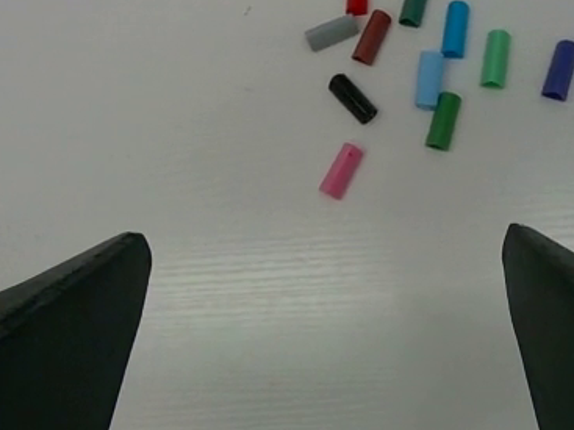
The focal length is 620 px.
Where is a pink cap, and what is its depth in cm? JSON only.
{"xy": [333, 185], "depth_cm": 34.0}
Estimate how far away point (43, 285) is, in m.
0.107
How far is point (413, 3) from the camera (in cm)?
34.7
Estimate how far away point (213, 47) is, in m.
0.379
